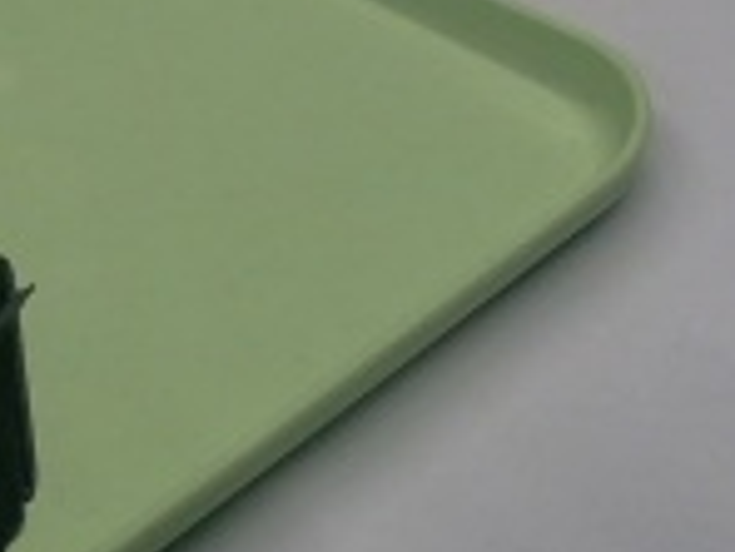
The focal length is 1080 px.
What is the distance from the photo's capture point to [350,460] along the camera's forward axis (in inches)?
6.98

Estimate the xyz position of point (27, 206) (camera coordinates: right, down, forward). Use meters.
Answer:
(-0.070, -0.015, 0.227)

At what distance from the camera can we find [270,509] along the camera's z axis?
172 mm

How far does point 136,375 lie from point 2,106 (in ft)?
0.321

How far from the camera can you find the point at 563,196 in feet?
0.683

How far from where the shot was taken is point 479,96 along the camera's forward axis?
234mm

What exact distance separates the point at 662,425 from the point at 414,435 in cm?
4.0

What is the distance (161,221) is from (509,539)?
3.82 inches

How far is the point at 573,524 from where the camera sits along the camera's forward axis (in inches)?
6.47

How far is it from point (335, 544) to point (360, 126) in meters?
0.098

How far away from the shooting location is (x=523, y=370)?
0.612ft

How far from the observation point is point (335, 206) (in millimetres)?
215

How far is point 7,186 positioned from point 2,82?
4.3 centimetres

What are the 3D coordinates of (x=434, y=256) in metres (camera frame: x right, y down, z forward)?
(0.013, -0.004, 0.201)

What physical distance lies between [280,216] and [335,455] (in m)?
0.056

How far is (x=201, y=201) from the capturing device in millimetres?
221

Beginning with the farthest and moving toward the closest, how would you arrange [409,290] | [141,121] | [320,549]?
1. [141,121]
2. [409,290]
3. [320,549]

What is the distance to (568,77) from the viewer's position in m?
0.227

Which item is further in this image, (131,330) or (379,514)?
(131,330)

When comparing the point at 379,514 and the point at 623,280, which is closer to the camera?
the point at 379,514

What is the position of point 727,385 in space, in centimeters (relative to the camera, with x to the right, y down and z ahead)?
(6.0, 1.8, 17.9)

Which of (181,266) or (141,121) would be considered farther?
(141,121)

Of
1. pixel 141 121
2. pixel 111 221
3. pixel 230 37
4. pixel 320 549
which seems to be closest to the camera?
pixel 320 549
